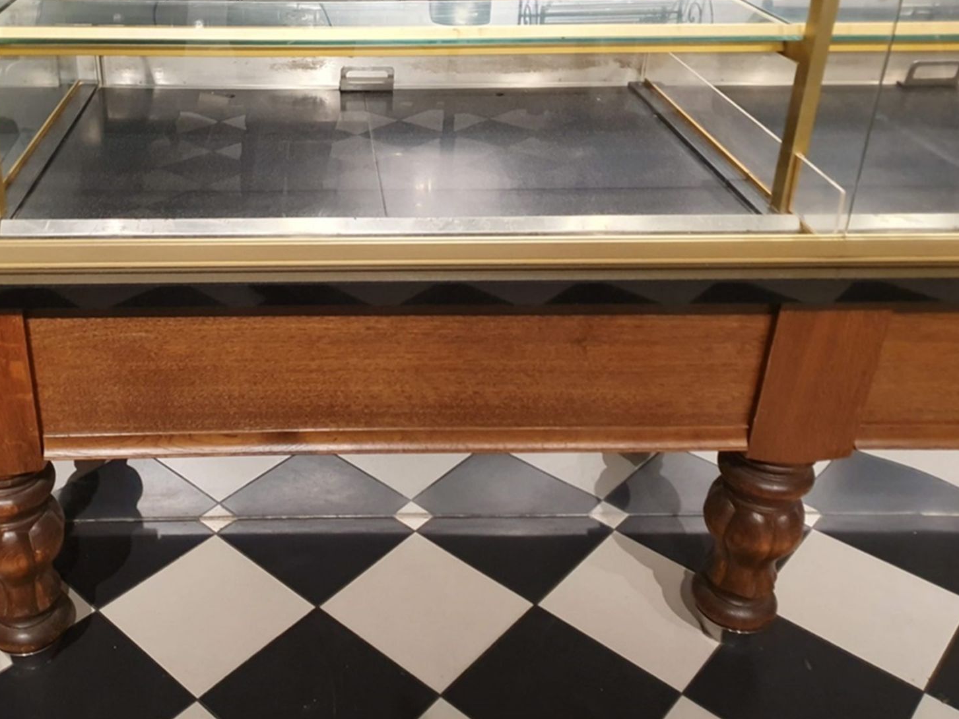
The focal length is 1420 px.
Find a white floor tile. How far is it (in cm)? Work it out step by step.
Pixel: (427, 611)
Endpoints: (336, 593), (511, 624)
Span in pixels = sqrt((511 - 336)^2 + (624 - 593)^2) = 178 px
Actual span: about 30.4 cm
Distance = focal length * actual span / span in pixels = 1420 * 30.4 / 178 = 242.5 cm
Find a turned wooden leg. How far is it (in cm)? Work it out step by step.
Pixel: (19, 557)
Endpoints: (6, 478), (34, 651)
Span in pixels = sqrt((34 - 6)^2 + (651 - 478)^2) = 175 px
Actual span: about 26.5 cm
Distance = focal length * actual span / span in pixels = 1420 * 26.5 / 175 = 215.0 cm
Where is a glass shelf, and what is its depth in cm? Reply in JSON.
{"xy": [388, 24], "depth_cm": 211.2}
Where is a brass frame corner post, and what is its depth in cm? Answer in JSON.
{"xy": [831, 3], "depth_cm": 194.2}
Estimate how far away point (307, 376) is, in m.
2.030
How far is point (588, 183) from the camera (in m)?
2.109
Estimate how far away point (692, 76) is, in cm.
232.0
